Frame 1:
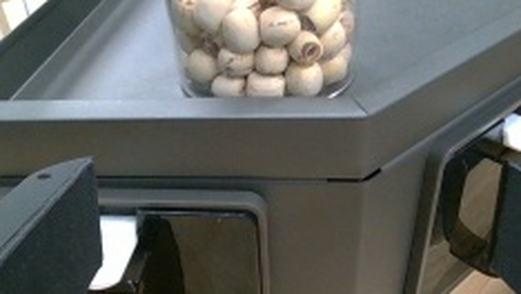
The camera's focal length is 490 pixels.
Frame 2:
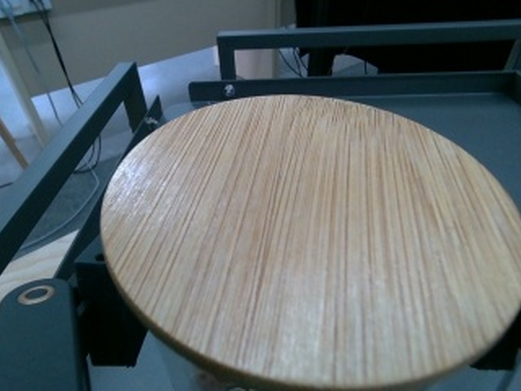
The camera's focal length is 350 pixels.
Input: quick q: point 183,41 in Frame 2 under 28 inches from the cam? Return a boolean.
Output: false
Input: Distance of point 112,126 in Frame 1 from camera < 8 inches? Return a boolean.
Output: true
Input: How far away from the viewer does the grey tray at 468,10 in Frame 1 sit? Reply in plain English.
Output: Its depth is about 8.0 inches.
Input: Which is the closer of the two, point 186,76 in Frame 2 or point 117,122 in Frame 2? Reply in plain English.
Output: That's point 117,122 in Frame 2.
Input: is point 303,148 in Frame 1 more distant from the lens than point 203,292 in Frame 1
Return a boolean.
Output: false
